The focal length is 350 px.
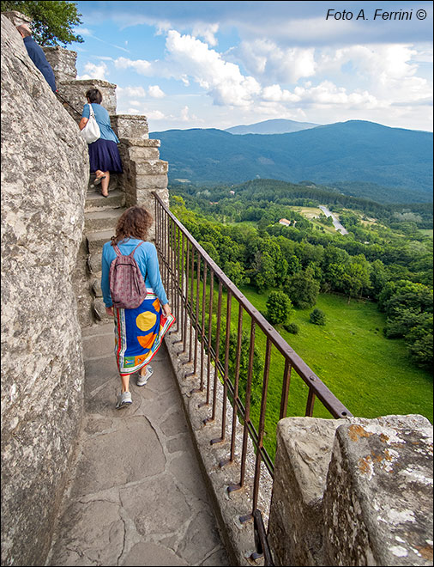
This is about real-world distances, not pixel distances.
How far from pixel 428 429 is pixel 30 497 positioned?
1707 millimetres

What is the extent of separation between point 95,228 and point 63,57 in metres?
6.71

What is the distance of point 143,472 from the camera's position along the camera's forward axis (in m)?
2.30

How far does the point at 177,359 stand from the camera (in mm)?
3289

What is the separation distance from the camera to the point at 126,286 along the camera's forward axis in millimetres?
2568

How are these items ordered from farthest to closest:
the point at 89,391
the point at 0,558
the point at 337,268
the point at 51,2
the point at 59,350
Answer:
the point at 337,268 > the point at 51,2 > the point at 89,391 > the point at 59,350 > the point at 0,558

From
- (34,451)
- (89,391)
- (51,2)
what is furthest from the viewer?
(51,2)

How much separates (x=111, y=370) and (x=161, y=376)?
1.61 feet

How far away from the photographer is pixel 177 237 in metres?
3.54

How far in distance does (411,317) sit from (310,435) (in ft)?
143

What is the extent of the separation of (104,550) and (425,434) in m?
1.73

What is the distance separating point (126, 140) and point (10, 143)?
3664 millimetres

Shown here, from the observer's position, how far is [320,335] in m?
38.2

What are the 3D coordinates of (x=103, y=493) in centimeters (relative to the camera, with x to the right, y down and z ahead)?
(-70, 130, 214)

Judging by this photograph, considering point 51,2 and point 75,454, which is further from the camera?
point 51,2

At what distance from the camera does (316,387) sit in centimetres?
128

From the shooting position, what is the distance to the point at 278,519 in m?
1.37

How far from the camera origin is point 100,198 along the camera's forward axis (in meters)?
5.30

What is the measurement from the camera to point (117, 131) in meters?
6.05

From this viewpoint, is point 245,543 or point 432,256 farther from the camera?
point 432,256

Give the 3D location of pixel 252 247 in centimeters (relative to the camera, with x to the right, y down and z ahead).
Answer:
(490, -490, 4762)

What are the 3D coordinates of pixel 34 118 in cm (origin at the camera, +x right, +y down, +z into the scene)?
(-102, -93, 194)

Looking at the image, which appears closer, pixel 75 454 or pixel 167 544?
pixel 167 544
